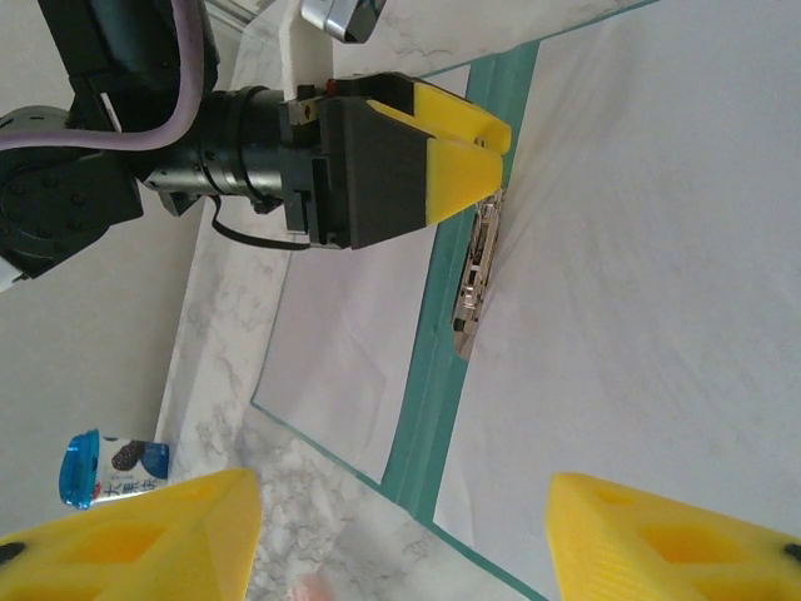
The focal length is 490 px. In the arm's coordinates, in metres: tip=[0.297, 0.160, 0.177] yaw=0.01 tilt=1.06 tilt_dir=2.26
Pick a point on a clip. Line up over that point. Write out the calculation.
Clip: pixel (476, 269)
Where the gripper would land: (703, 481)
Error right in the image ≈ -0.102 m
Error up in the image ≈ 0.118 m
Image right, in the arm's axes = (cos(yaw), sin(yaw)) = (cos(0.01), sin(0.01)) = (1.000, 0.010)
Image up, in the arm's axes = (-sin(yaw), cos(yaw)) = (-0.010, 1.000)
Move = error right * image right + error up * image up = -0.102 * (1.000, 0.010) + 0.118 * (-0.010, 1.000) = (-0.103, 0.117) m
Target = tip + move = (0.297, 0.160) + (-0.103, 0.117) = (0.194, 0.277) m
Length of the move = sqrt((-0.103)^2 + 0.117^2) = 0.156 m
Lined up before the move (within 0.02 m)? 0.156 >= 0.02, so no
